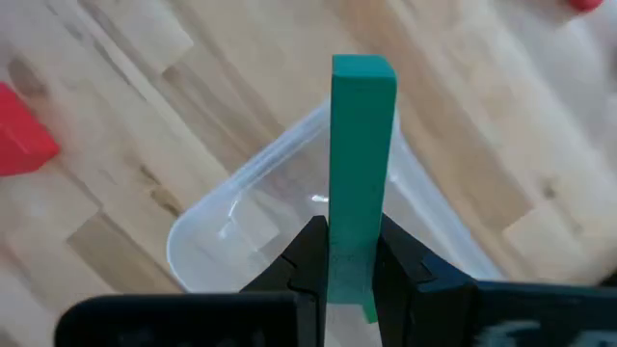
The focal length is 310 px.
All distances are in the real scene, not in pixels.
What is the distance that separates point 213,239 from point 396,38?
0.210 metres

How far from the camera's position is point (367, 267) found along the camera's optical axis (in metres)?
0.088

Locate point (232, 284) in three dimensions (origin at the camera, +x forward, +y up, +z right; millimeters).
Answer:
(258, -91, -67)

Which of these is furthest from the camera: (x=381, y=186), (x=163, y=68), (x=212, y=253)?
(x=212, y=253)

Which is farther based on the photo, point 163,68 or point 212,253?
point 212,253

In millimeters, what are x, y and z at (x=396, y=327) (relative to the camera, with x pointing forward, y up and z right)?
(66, -32, 17)

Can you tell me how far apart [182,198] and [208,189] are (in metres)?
0.022

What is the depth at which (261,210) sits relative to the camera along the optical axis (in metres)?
0.242

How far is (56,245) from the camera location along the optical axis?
0.246 metres

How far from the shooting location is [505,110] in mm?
245

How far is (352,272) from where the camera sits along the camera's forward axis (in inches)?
3.50

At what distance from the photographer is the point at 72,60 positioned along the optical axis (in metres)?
0.225

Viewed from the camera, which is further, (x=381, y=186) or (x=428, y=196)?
(x=428, y=196)

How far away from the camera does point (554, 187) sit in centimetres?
25.6

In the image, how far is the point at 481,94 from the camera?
0.795 ft

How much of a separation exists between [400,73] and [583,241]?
21.3 cm

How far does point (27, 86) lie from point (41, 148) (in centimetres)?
5.1

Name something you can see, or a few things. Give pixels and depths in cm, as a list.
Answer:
- long green block (362,145): 7.4 cm
